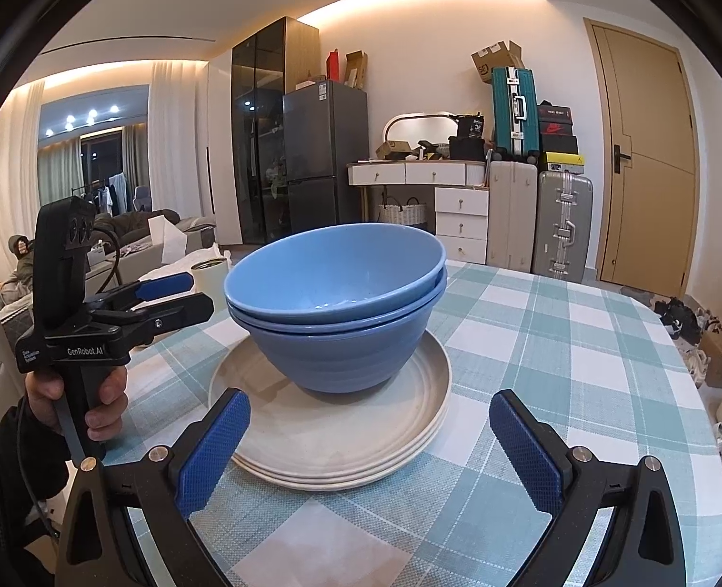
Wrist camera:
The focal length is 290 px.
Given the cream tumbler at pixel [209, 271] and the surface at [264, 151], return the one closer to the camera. cream tumbler at pixel [209, 271]
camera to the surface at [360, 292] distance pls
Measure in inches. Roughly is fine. 11
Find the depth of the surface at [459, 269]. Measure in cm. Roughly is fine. 55
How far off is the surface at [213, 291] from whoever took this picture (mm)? 545
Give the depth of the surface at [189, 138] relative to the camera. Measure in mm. 2548
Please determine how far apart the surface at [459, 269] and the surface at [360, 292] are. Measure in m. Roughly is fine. 0.34
